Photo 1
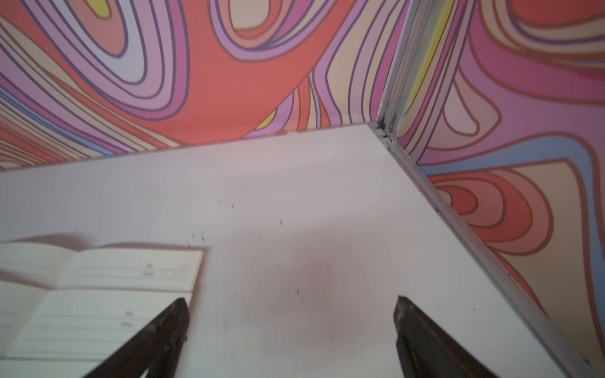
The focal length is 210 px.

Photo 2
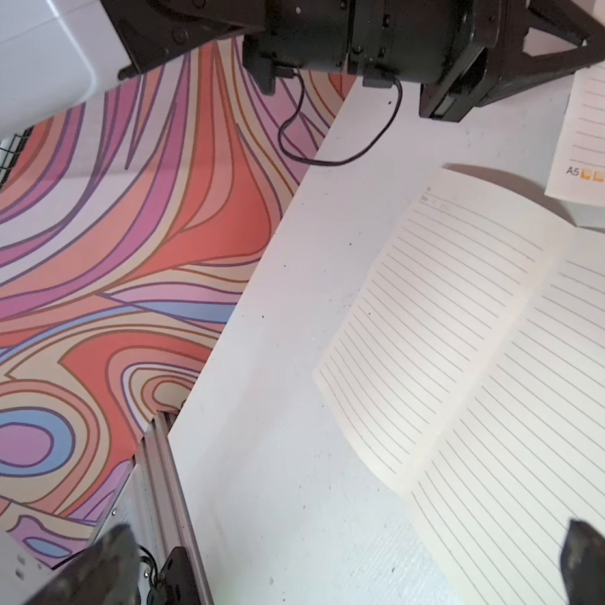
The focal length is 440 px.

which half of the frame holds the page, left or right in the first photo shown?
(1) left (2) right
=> 1
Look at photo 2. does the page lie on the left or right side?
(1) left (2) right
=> 2
